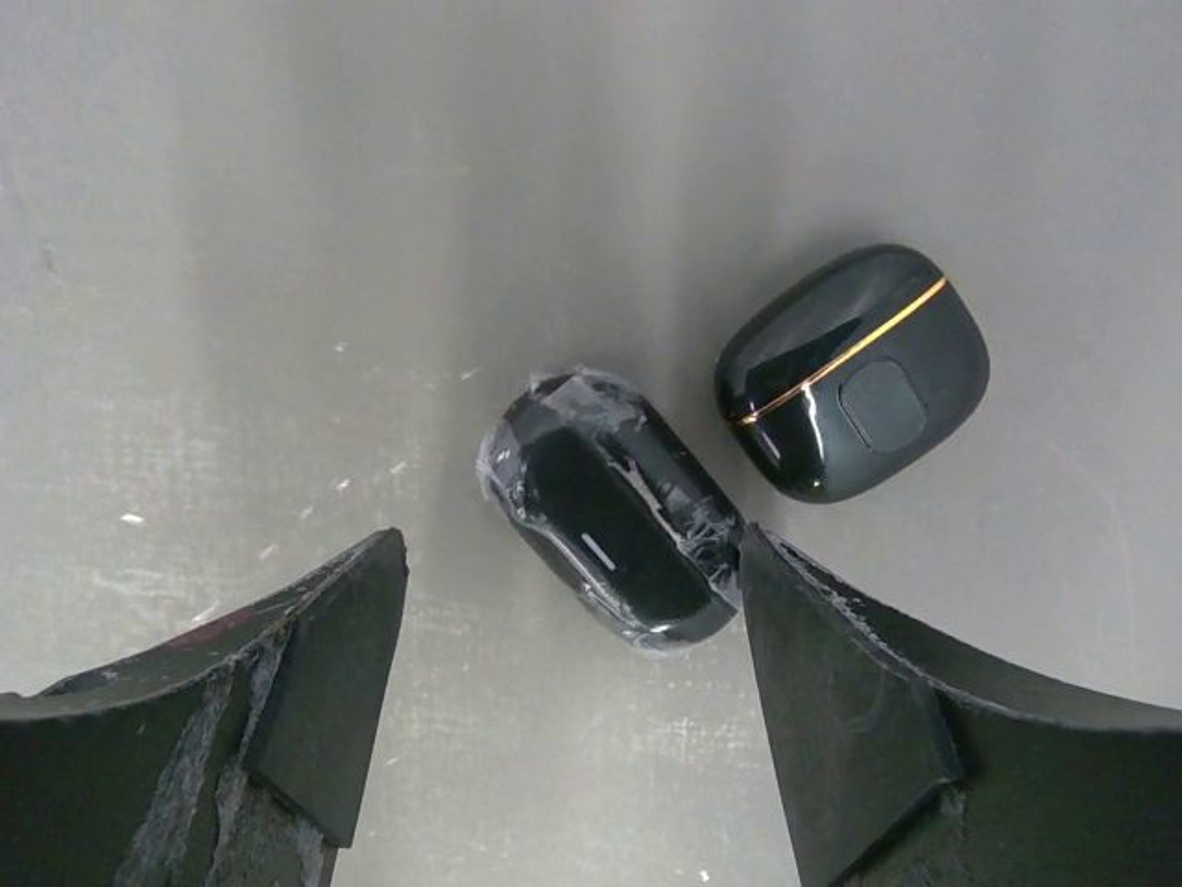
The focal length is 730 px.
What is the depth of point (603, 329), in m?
0.165
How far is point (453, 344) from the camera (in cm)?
16.6
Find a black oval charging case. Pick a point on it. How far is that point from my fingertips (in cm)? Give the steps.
Where the fingertips would meet: pixel (572, 548), depth: about 14.9 cm
Black oval charging case: pixel (859, 368), depth: about 14.4 cm
Forward = object depth - fingertip depth = 14.4 - 14.9 = -0.5 cm
Right of the fingertips: about 5.7 cm
Down from the fingertips: about -3.6 cm
Total distance = sqrt(forward^2 + right^2 + down^2) = sqrt((-0.5)^2 + 5.7^2 + (-3.6)^2) = 6.8 cm
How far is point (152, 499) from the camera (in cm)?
17.3
